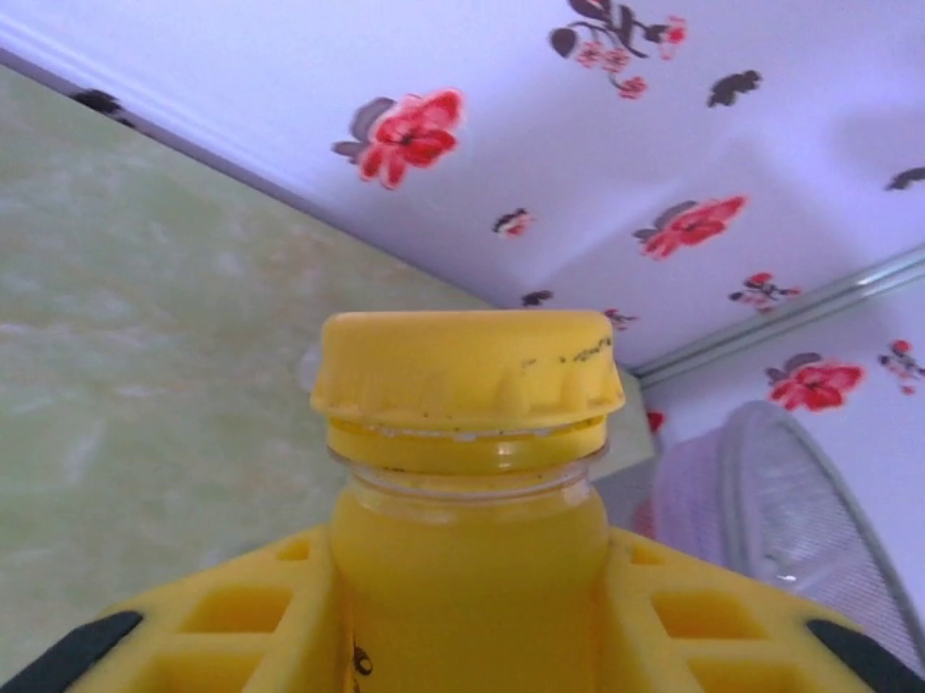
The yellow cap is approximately 0.019 m in width.
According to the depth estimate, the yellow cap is 0.064 m from the camera.
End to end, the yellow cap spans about 0.042 m.
